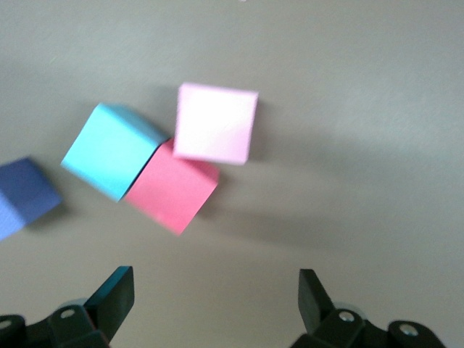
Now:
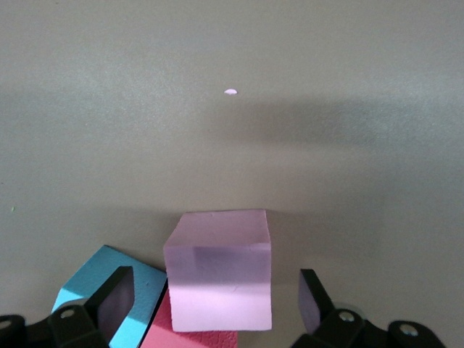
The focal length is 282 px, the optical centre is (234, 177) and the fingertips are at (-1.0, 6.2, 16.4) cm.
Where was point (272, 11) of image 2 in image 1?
out of view
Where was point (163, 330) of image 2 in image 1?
[165, 155]
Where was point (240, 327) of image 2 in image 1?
[224, 157]
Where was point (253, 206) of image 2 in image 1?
[248, 88]
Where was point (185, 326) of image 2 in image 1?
[186, 149]
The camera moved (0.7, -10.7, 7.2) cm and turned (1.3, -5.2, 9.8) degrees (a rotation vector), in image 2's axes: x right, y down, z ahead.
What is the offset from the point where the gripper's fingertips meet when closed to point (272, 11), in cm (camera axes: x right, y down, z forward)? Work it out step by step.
In image 1: out of view, so can't triangulate
Depth ≈ 18.8 cm
Right of the camera = (x − centre x) × depth ÷ focal length = (272 − 234) × 18.8 ÷ 282 = 2.5 cm
Down from the camera = (y − centre y) × depth ÷ focal length = (11 − 177) × 18.8 ÷ 282 = -11.1 cm
Offset = (right, down, depth) − fingertips = (2.5, -11.1, 18.8) − (-1.0, 6.2, 16.4) = (3.5, -17.3, 2.4) cm
Between the fingers? no
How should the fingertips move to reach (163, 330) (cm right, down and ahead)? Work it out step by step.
In image 1: (165, 155)
Lens distortion: small
Without the rotation = (165, 155) rotated by (-1.3, 5.2, -9.8) degrees = (189, 171)
Parallax in y = 171 − 330 = -159 px
Pixels from centre = 171 − 177 = -6 px
Depth = (focal length × move down − pixels from centre × move ahead) ÷ parallax = (282 × (-10.7) − (-6) × 7.2) ÷ (-159) = (-3017.4 − (-43.2)) ÷ (-159) = -2974.2 ÷ (-159) = 18.7 cm
Right of the camera ≈ -4.7 cm
Down from the camera ≈ 10.3 cm
Offset = (right, down, depth) − fingertips = (-4.7, 10.3, 18.7) − (-1.0, 6.2, 16.4) = (-3.7, 4.1, 2.3) cm
Between the fingers? no
